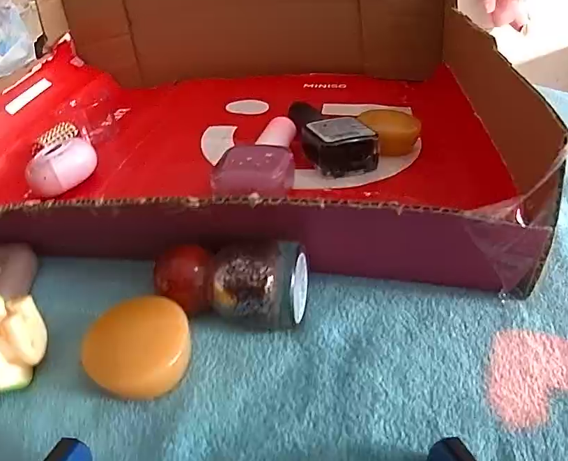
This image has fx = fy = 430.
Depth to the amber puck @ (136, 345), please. 0.123 m
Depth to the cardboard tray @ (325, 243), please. 0.150 m
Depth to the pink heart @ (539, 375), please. 0.123 m
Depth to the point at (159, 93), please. 0.374 m
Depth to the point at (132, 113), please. 0.337 m
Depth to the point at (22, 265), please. 0.171 m
